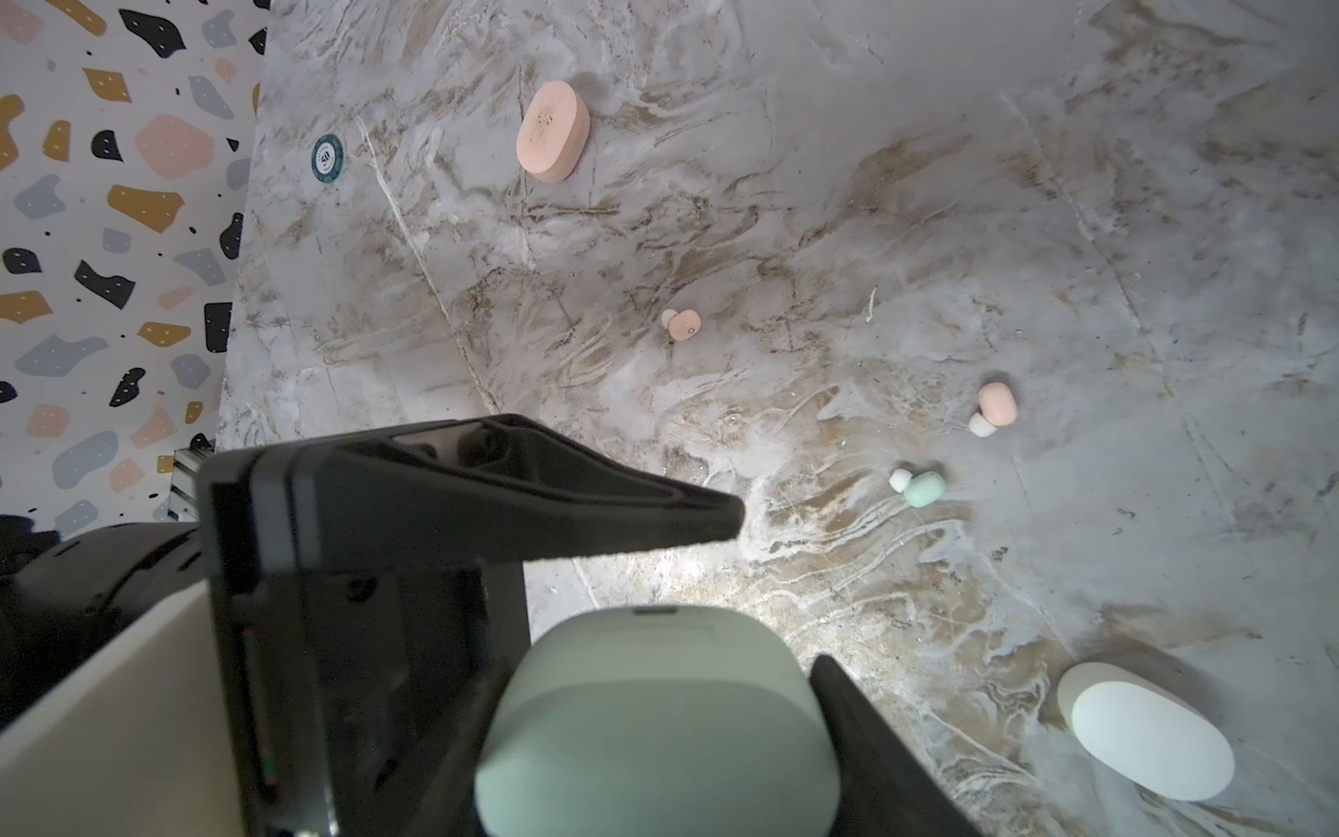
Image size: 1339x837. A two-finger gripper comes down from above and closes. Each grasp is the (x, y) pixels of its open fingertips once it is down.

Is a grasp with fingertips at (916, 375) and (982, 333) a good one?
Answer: No

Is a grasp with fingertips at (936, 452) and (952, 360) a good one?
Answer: No

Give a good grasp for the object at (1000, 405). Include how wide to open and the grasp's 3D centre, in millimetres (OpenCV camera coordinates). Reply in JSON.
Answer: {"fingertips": [[979, 458], [992, 362]], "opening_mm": 48, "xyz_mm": [176, -2, 252]}

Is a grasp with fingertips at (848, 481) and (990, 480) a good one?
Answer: Yes

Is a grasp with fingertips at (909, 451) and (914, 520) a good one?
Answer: Yes

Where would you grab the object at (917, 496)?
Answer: [[915, 522], [916, 450]]

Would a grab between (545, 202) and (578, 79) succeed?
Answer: Yes

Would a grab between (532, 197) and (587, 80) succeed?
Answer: Yes

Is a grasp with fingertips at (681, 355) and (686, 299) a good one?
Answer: Yes

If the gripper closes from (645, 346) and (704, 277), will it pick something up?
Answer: Yes

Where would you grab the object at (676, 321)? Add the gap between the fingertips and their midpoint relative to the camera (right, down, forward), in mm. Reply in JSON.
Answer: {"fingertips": [[679, 358], [686, 296]], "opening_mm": 39, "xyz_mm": [15, -54, 314]}

